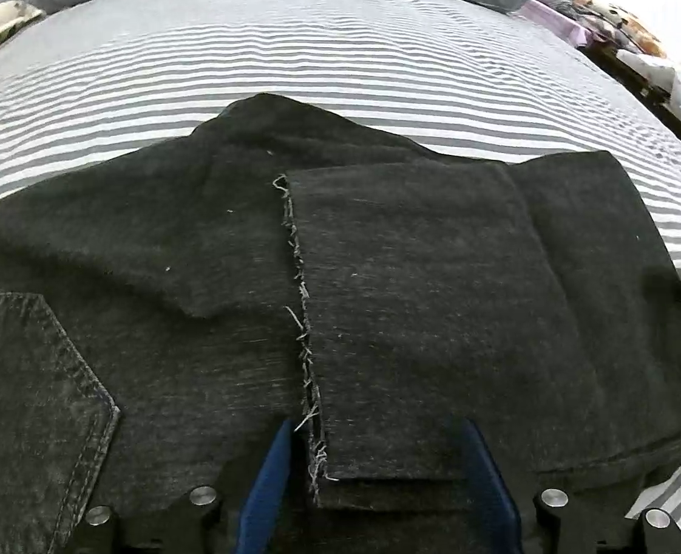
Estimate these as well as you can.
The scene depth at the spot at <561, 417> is 0.119 m.
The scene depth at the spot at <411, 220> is 0.162 m.
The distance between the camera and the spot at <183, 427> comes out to 0.106 m.
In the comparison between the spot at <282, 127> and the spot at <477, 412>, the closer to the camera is the spot at <477, 412>.
